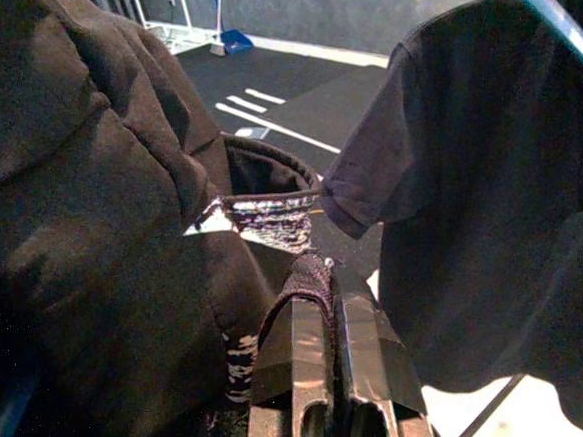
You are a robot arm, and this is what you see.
### Can you tell how far point (563,89) is from the camera?
(A) 21 centimeters
(B) 34 centimeters
(B)

### From this vantage point, how far off is point (26,60)?
(A) 8 centimeters
(B) 2 centimeters
(C) 4 centimeters
(D) 17 centimeters
(A)

### How far is point (26,60) away from point (153,386)?
(A) 4 centimeters
(B) 8 centimeters
(B)

### What distance is point (490,280) from the camera at?
(A) 47 centimeters
(B) 88 centimeters
(A)

### distance from camera to point (153,183)?
(A) 10 centimeters
(B) 6 centimeters
(A)

